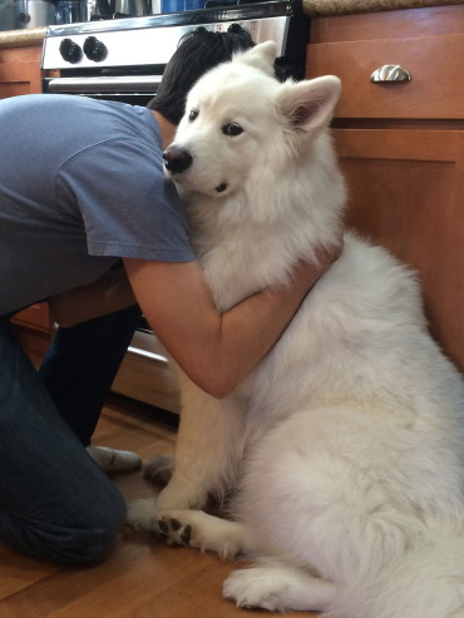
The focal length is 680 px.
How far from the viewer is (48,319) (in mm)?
2712

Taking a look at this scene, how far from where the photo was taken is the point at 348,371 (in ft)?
4.79

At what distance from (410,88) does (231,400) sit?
866mm

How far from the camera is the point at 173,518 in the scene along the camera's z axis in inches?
61.5

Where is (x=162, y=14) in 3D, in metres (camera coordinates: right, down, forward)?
(-0.22, -0.93, 2.11)

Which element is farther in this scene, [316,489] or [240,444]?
[240,444]

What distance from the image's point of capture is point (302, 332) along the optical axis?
148 centimetres

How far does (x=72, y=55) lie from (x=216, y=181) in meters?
1.27

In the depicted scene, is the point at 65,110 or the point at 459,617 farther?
the point at 65,110

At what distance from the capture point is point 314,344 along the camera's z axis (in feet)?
4.84

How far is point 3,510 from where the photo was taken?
151 centimetres

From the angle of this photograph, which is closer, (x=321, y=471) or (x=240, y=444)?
(x=321, y=471)

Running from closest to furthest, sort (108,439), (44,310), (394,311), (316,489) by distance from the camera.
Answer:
(316,489)
(394,311)
(108,439)
(44,310)

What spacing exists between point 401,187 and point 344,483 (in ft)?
2.56

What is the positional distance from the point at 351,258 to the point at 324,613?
0.75 m

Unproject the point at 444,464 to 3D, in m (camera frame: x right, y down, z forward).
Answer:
(0.43, 0.31, 1.36)

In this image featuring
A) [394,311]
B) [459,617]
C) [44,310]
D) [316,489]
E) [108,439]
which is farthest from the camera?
[44,310]

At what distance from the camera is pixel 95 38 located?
7.44 ft

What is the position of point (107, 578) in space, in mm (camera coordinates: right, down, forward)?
(-263, 569, 1472)

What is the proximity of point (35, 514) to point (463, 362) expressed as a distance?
105 centimetres

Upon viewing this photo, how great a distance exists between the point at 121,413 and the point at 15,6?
2.28 metres

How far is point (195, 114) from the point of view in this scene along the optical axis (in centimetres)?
148

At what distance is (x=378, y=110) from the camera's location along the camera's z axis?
1.68m
